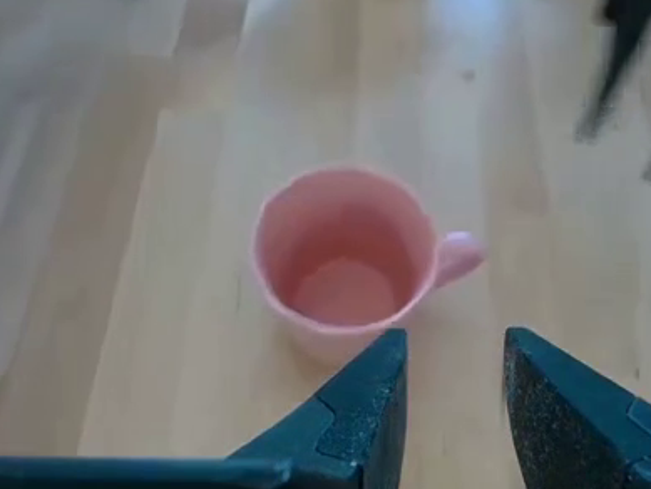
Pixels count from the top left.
sensor-to-point at (x=208, y=320) distance: 0.342 m
the point at (x=169, y=369) observed depth: 0.330 m
distance from camera to the point at (x=119, y=82): 0.427 m
the point at (x=394, y=72) distance from viewpoint: 0.429 m
deeper object, the point at (x=531, y=380) vs the point at (x=29, y=123): the point at (x=29, y=123)
the point at (x=56, y=303) observed depth: 0.350 m
the point at (x=29, y=123) distance from the point at (x=56, y=303): 0.142 m
